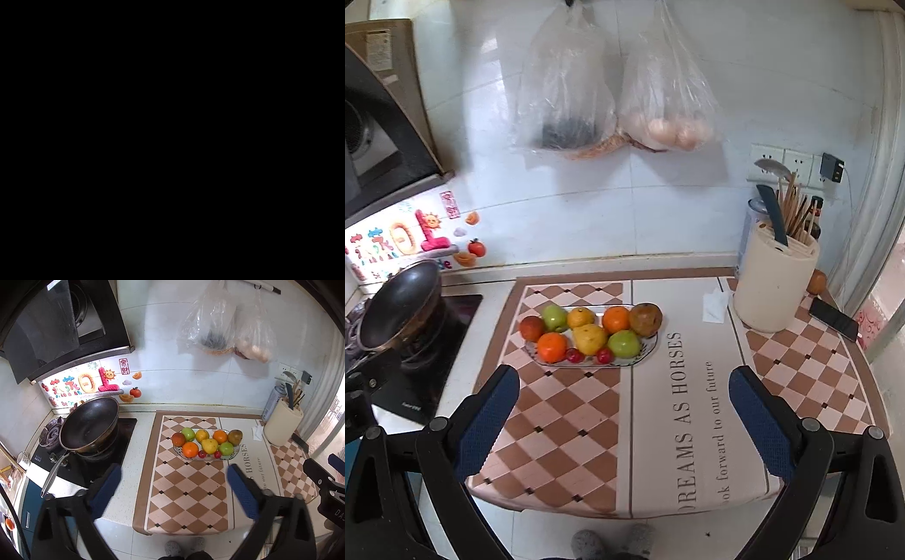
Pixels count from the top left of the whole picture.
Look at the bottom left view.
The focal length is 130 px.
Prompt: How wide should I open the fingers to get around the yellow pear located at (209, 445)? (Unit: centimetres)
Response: 6.2 centimetres

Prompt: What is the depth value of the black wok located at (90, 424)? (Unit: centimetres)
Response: 55.9 centimetres

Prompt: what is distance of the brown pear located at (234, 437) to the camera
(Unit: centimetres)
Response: 47.4 centimetres

